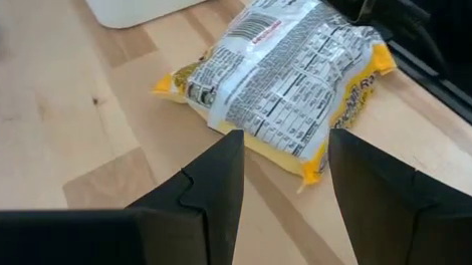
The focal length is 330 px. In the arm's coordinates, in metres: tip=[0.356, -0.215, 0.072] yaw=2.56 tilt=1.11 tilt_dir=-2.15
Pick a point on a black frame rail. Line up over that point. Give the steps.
Black frame rail: pixel (461, 94)
Spot straight below the gripper: (282, 233)
Gap right in the image: about 0.133 m
Gap up in the image: about 0.097 m
Image right, in the arm's axes = (cos(yaw), sin(yaw)) = (cos(2.56), sin(2.56)) = (-0.836, 0.549)
Image up, in the arm's axes = (-sin(yaw), cos(yaw)) = (-0.549, -0.836)
Move = gap right * image right + gap up * image up = 0.133 * (-0.836, 0.549) + 0.097 * (-0.549, -0.836) = (-0.164, -0.008) m
New position = tip + move = (0.356, -0.215) + (-0.164, -0.008) = (0.192, -0.223) m
Length of the move = sqrt((-0.164)^2 + (-0.008)^2) = 0.164 m
Lined up before the move (within 0.02 m)? 0.164 >= 0.02, so no
